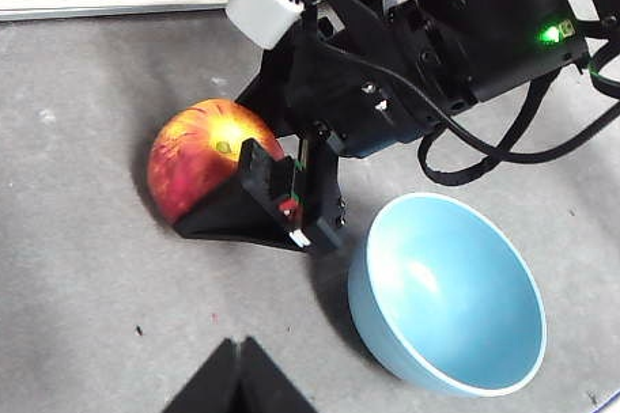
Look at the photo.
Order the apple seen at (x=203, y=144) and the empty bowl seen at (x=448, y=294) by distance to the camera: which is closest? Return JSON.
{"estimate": "apple"}
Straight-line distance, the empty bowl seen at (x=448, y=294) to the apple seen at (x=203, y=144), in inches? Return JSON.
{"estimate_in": 7.8}
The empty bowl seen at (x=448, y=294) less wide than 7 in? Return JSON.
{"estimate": true}
